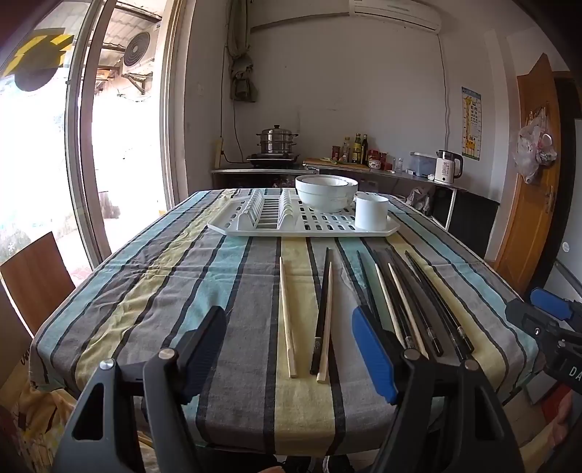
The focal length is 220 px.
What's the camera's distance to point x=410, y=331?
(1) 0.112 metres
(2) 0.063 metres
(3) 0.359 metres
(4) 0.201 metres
(4)
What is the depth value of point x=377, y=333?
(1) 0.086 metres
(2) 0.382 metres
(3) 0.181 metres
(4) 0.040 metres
(1)
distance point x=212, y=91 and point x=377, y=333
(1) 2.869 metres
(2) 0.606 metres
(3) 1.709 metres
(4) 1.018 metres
(3)
